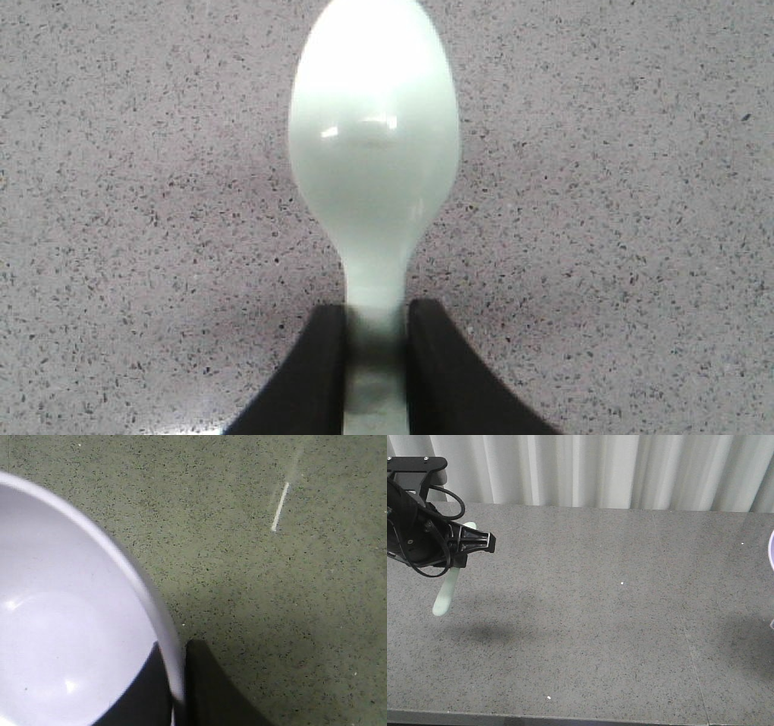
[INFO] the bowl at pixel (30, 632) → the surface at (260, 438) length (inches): 17.0
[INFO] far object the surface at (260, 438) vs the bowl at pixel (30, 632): surface at (260, 438)
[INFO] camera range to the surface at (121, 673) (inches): 5.9
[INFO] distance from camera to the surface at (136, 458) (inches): 19.0
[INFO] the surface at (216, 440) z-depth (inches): 19.6
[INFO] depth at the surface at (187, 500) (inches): 17.9
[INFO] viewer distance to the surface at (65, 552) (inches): 5.6
